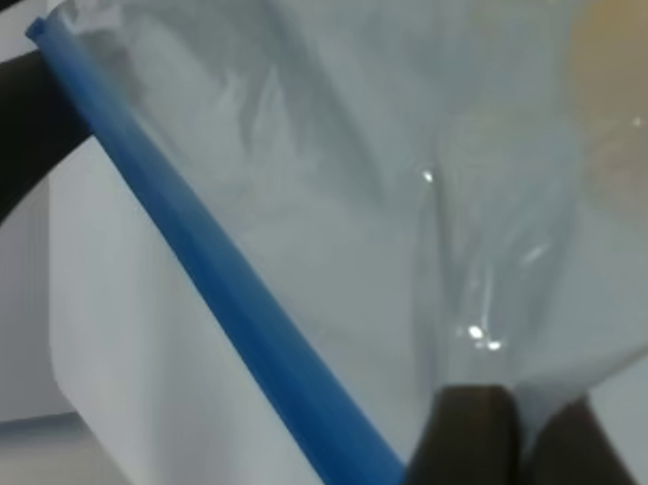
The surface at (9, 43) sits 31 inches from the camera.
The surface at (125, 285) has a depth from the camera of 25 inches.
Depth comparison of the surface at (82, 180) and the surface at (157, 336): the farther is the surface at (82, 180).
The surface at (108, 178) lies at roughly 26 inches from the camera.
Measured in 3D, the distance from the surface at (503, 409) to the surface at (157, 336) is 20 inches.
